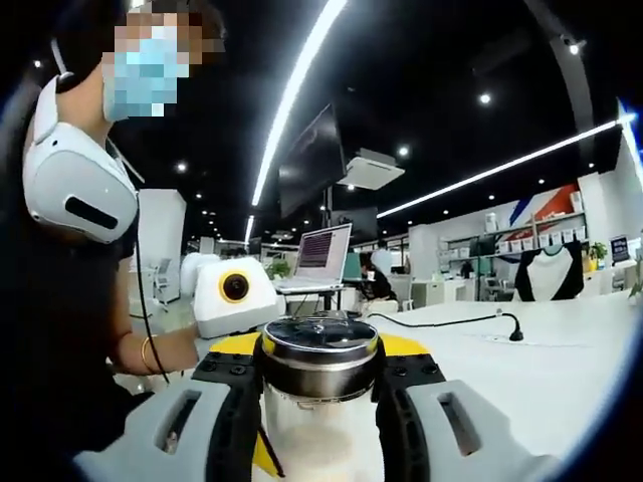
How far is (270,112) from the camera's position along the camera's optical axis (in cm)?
237.1

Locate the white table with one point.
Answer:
[543, 362]

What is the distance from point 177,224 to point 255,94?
100.14 inches

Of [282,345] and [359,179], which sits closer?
[282,345]

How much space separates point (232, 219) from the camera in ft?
18.23

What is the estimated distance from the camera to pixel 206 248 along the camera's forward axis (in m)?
5.15

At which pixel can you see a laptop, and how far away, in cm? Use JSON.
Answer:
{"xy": [322, 259], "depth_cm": 91.4}

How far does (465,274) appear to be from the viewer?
4195 mm

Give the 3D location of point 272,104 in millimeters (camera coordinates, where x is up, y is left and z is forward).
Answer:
(1697, 573, 2226)

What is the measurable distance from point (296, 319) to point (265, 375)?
0.04 meters

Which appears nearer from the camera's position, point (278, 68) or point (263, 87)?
point (278, 68)

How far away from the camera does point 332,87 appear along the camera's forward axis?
203.0cm

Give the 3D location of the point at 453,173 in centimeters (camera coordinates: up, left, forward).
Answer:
(135.8, -271.2, 350.4)

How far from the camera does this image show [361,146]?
3181mm

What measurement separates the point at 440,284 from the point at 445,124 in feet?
8.09

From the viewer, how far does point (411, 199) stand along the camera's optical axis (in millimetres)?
4662

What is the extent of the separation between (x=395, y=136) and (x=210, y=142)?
2.92 m

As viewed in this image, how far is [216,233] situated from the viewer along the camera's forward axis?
537.6cm

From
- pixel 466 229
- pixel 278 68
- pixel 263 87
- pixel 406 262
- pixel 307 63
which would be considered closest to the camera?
pixel 307 63
